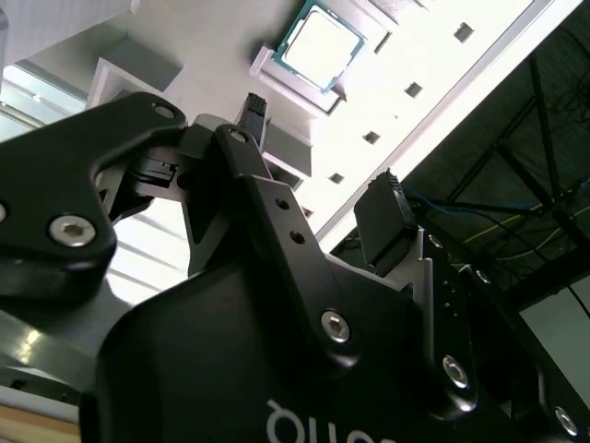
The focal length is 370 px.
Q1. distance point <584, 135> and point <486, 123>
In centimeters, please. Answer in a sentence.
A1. From point <584, 135> to point <486, 123> it is 32.9 cm.

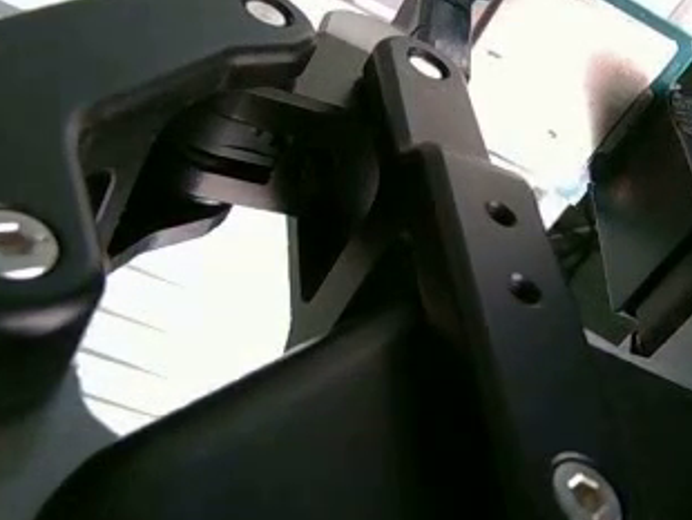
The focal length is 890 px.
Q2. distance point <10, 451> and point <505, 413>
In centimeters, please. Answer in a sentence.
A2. From point <10, 451> to point <505, 413> it is 3.7 cm.

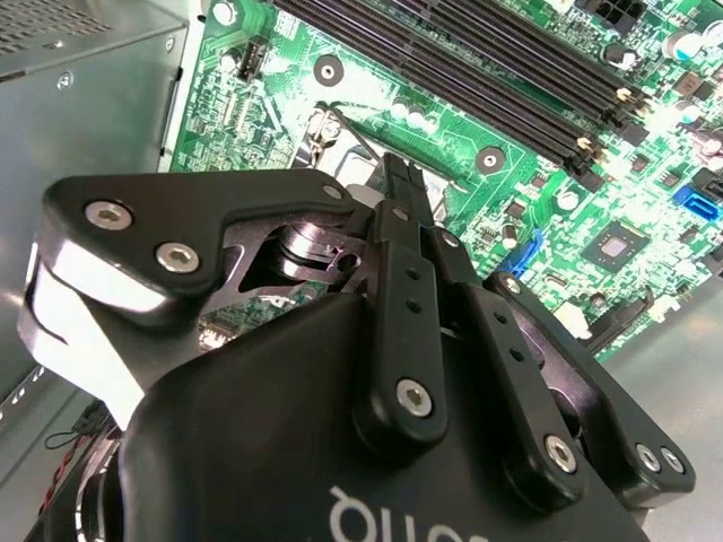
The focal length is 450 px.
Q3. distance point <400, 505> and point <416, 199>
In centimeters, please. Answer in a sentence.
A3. From point <400, 505> to point <416, 199> it is 10.7 cm.

